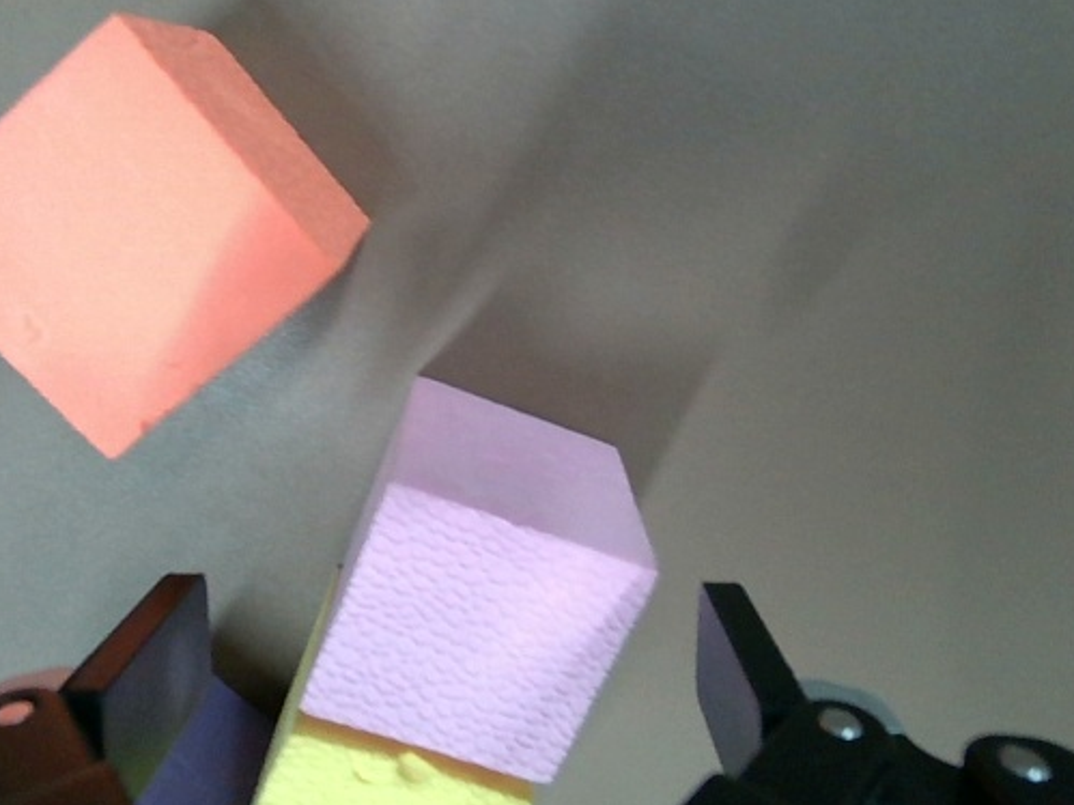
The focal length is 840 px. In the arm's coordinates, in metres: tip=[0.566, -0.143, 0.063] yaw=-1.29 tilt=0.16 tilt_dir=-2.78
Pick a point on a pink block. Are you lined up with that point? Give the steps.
Pink block: at (502, 569)
Where the gripper would land: (455, 603)
Error right in the picture ≈ 0.009 m
Error up in the picture ≈ 0.008 m
Picture right, in the arm's axes = (cos(yaw), sin(yaw)) = (cos(-1.29), sin(-1.29)) = (0.277, -0.961)
Picture up, in the arm's axes = (-sin(yaw), cos(yaw)) = (0.961, 0.277)
Move = error right * picture right + error up * picture up = 0.009 * (0.277, -0.961) + 0.008 * (0.961, 0.277) = (0.010, -0.006) m
Target = tip + move = (0.566, -0.143) + (0.010, -0.006) = (0.576, -0.149) m
Distance to move = sqrt(0.010^2 + (-0.006)^2) = 0.012 m
Lined up (within 0.02 m)? 0.012 < 0.02, so yes
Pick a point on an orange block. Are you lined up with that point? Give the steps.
Orange block: at (143, 216)
Where the gripper would land: (455, 603)
Error right in the picture ≈ -0.055 m
Error up in the picture ≈ 0.081 m
Picture right, in the arm's axes = (cos(yaw), sin(yaw)) = (cos(-1.29), sin(-1.29)) = (0.277, -0.961)
Picture up, in the arm's axes = (-sin(yaw), cos(yaw)) = (0.961, 0.277)
Move = error right * picture right + error up * picture up = -0.055 * (0.277, -0.961) + 0.081 * (0.961, 0.277) = (0.063, 0.075) m
Target = tip + move = (0.566, -0.143) + (0.063, 0.075) = (0.629, -0.068) m
Distance to move = sqrt(0.063^2 + 0.075^2) = 0.098 m
Lined up (within 0.02 m)? 0.098 >= 0.02, so no
